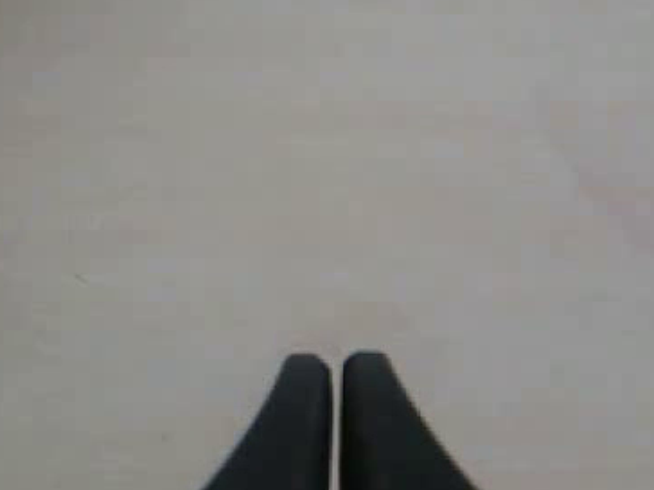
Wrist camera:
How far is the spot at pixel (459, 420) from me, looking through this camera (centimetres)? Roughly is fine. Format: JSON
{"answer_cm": 32}

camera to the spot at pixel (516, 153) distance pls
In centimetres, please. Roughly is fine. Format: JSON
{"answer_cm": 44}

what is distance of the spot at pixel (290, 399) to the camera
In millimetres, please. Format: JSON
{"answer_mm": 103}

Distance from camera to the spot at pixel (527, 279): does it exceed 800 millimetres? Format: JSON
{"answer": false}

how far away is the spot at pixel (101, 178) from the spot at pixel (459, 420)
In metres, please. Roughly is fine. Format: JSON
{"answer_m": 0.22}

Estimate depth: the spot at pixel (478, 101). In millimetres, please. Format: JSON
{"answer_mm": 477}

